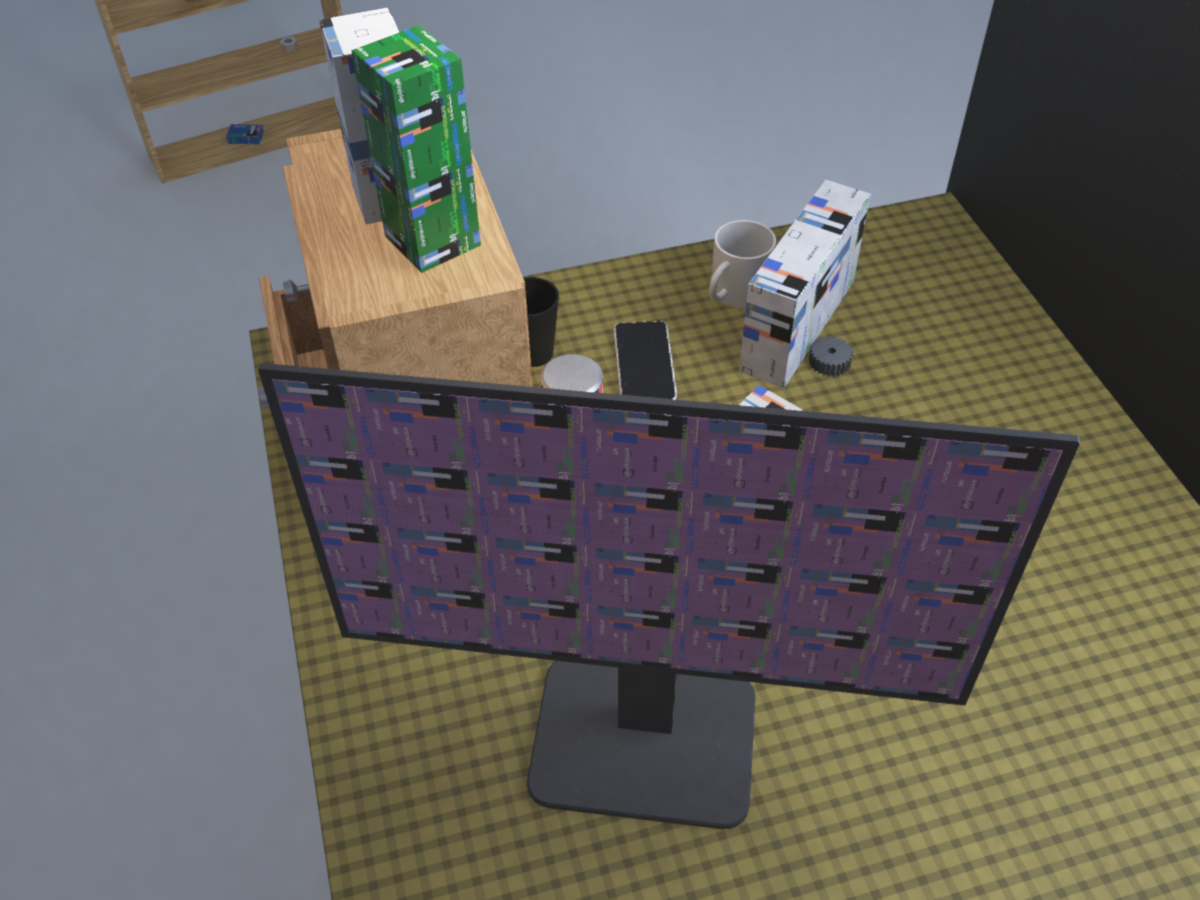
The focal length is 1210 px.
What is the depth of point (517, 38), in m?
3.718
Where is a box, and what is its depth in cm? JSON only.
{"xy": [802, 283], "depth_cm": 146.2}
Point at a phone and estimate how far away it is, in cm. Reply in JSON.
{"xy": [644, 360], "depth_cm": 158.2}
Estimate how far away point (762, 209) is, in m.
3.149
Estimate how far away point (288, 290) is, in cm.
132.6
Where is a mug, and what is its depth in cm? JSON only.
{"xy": [736, 268], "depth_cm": 161.1}
